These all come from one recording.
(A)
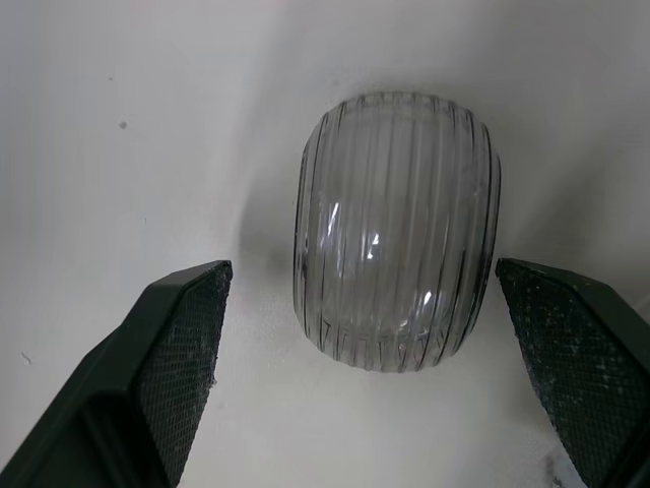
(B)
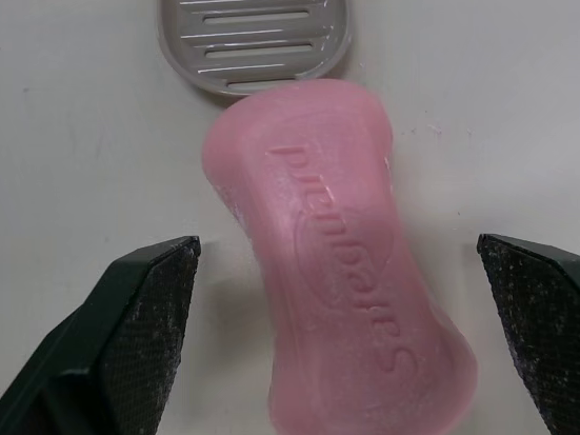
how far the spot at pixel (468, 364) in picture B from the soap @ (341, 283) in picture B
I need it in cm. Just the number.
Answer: 3.3
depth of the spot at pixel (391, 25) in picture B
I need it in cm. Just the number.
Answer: 14.5
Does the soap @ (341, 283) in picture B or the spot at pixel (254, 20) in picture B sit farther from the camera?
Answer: spot at pixel (254, 20) in picture B
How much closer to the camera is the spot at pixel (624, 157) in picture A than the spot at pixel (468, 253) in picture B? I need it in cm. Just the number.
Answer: 3.5
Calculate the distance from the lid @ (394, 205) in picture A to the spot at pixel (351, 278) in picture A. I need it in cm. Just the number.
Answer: 1.8
